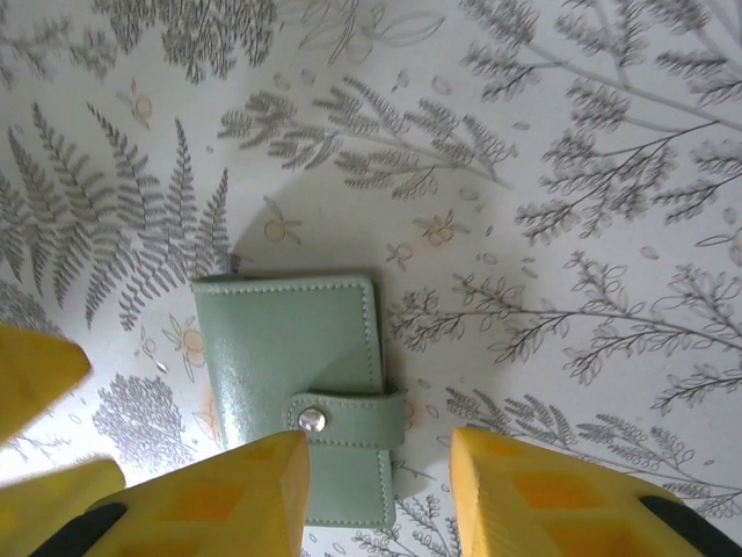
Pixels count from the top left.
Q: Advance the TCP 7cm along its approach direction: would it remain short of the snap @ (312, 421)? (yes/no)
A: No.
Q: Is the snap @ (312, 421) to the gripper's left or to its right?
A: Left.
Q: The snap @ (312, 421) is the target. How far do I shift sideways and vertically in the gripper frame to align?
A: Left 2.3cm, then down 4.6cm.
